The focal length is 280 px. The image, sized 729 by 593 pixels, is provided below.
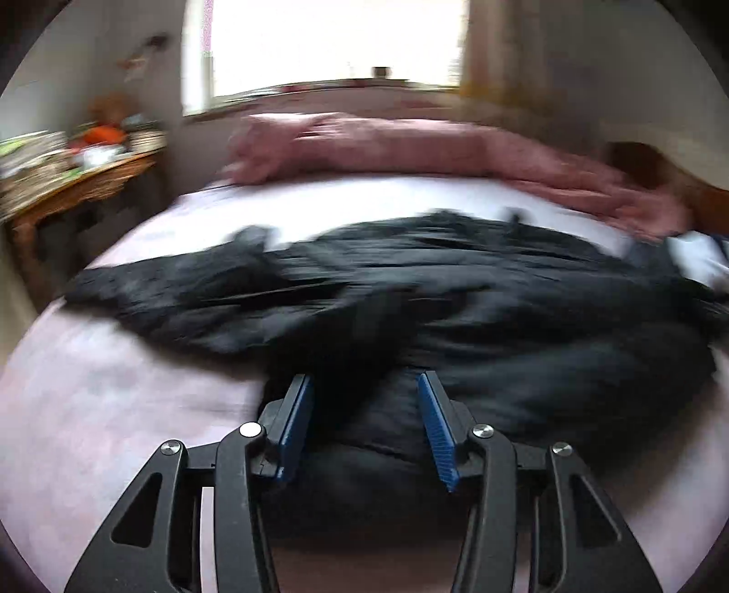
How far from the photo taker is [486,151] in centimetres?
86.1

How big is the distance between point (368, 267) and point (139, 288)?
30.3cm

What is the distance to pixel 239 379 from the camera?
201mm

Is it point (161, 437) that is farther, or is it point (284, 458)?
point (161, 437)

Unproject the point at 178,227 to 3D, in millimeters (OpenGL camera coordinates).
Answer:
(-433, 184, -534)

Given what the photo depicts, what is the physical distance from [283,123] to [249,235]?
65.7cm

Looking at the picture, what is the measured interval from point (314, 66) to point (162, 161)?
0.891 m

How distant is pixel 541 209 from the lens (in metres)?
0.642

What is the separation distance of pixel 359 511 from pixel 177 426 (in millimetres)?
147

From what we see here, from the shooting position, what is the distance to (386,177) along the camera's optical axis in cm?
82.0

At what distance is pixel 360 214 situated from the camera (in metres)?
0.527

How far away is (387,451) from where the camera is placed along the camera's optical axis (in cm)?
13.4

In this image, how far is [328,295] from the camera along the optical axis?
260 mm

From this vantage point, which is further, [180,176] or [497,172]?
[180,176]

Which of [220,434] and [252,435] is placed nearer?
[252,435]

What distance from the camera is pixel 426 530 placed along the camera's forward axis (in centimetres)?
10.3

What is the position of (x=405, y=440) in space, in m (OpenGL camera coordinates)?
(0.022, -0.072, -0.137)
